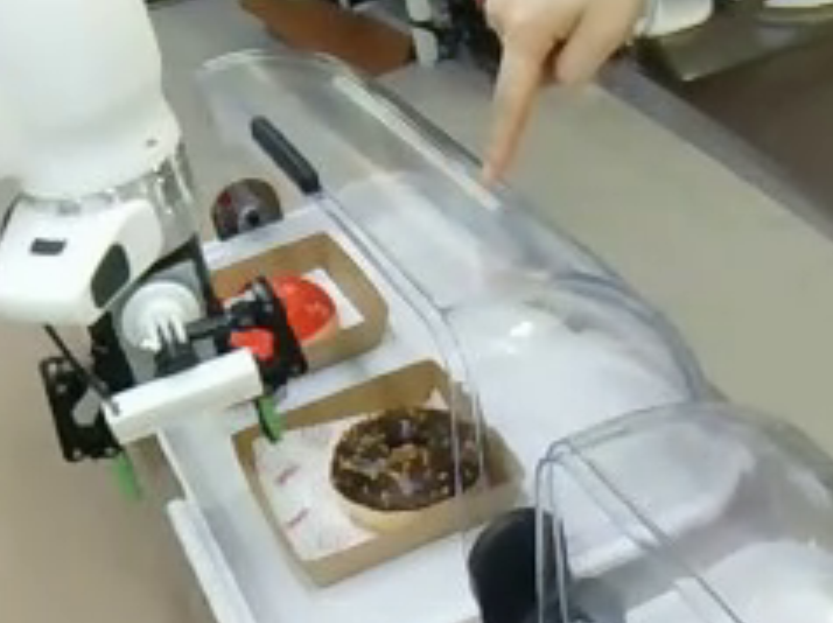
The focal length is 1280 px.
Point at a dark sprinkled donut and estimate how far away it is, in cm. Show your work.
Position in the image: (407, 456)
Edge pixels: (333, 466), (479, 450)
Span in the image = √((479 - 333)² + (466 - 450)²) = 147 px
Real span ≈ 8.8 cm
Depth = focal length · real span / span in the image = 1280 · 8.8 / 147 = 76.6 cm
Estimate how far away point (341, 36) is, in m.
3.242
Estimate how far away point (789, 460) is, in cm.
64.3
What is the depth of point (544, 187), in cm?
255.2
